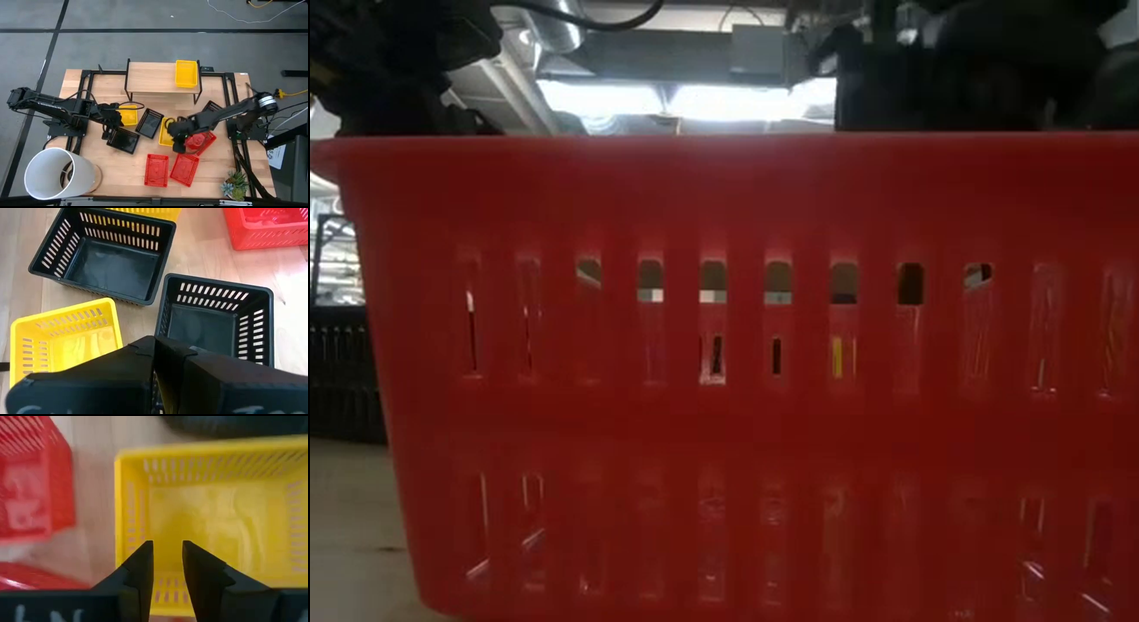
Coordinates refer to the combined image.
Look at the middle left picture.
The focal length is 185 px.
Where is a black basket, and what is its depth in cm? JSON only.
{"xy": [215, 319], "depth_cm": 23.5}
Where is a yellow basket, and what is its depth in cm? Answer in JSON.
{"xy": [64, 342], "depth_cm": 24.1}
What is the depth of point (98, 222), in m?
0.26
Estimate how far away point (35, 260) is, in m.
0.22
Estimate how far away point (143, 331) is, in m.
0.24
